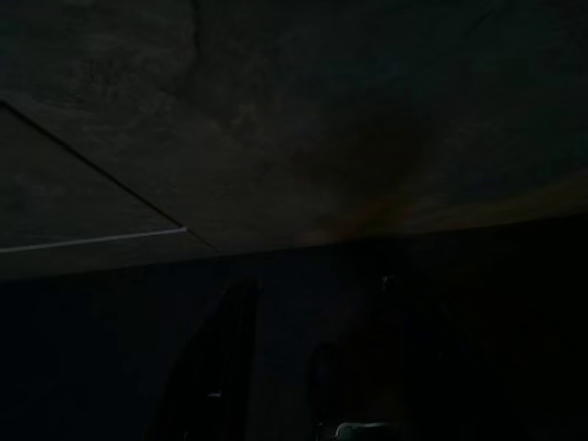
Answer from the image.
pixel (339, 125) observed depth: 0.16 metres
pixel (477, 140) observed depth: 0.20 metres
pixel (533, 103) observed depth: 0.17 metres
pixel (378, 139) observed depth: 0.18 metres
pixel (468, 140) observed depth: 0.20 metres
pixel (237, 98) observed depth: 0.13 metres
